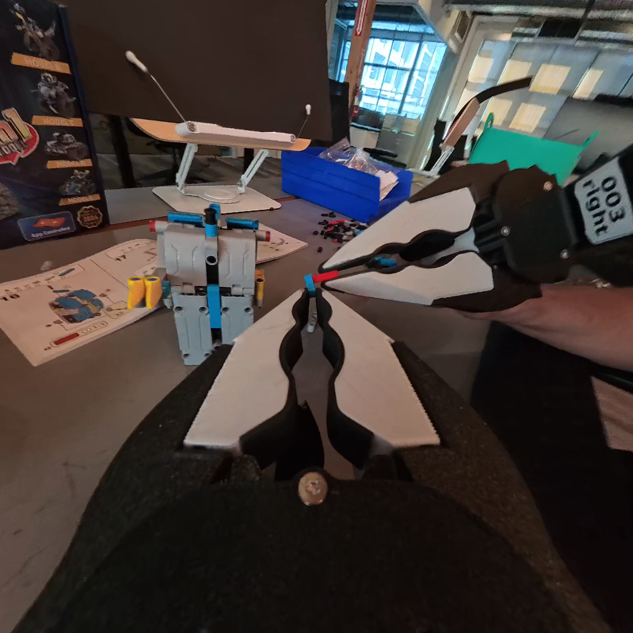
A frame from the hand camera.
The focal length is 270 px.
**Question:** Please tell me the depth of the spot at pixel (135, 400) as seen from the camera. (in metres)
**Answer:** 0.194 metres

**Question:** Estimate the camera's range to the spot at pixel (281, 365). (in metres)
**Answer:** 0.085 metres

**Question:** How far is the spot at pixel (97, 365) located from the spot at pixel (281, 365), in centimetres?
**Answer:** 20.6 centimetres

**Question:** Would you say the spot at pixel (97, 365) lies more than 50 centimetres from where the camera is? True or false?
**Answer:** false

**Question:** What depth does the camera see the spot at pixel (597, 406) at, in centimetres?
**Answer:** 24.3 centimetres

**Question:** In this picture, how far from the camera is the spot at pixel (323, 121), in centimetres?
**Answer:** 56.1 centimetres

